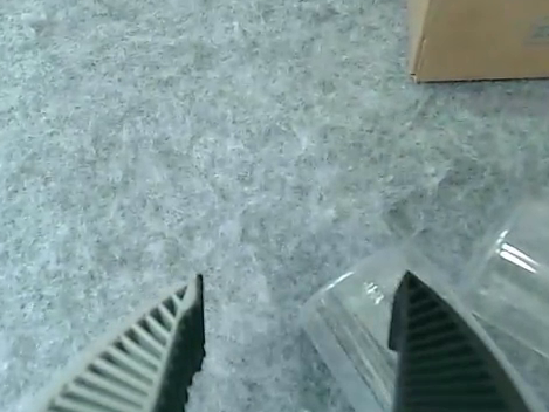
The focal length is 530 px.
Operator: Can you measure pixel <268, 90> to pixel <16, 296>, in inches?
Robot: About 4.7 inches apart.
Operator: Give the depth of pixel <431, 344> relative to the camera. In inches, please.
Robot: About 4.2 inches.
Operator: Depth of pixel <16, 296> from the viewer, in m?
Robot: Depth: 0.188 metres.
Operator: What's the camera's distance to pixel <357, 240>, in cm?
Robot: It's 17.5 centimetres away.
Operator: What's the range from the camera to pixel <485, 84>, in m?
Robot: Its depth is about 0.194 metres.
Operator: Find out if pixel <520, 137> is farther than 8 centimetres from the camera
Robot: yes
